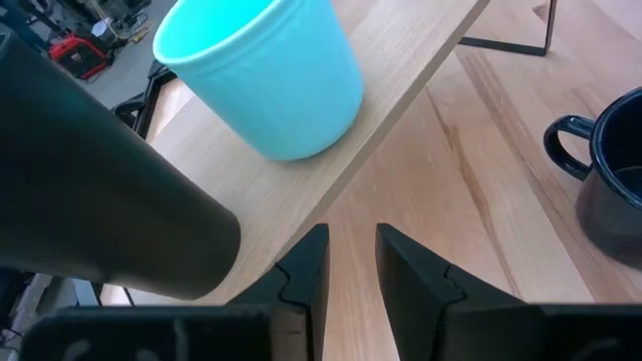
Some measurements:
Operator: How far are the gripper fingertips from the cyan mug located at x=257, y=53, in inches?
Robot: The distance from the fingertips to the cyan mug located at x=257, y=53 is 3.3in.
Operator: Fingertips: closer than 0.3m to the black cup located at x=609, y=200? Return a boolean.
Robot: True
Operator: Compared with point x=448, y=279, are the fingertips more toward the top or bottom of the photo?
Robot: The fingertips are nearer the top of the photo than point x=448, y=279.
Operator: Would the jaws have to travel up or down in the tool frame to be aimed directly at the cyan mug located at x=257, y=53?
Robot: To aim directly at the cyan mug located at x=257, y=53, the end effector must shift, in its own frame, up.
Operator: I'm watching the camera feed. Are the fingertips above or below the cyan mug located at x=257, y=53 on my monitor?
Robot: The fingertips appear below the cyan mug located at x=257, y=53 in the camera image.
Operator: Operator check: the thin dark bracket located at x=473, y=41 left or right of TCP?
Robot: Aligning the TCP with the thin dark bracket located at x=473, y=41 requires a shift to the right.
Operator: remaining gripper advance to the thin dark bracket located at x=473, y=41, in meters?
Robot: Along where the gripper points, the separation between its tips and the thin dark bracket located at x=473, y=41 is 0.328m.
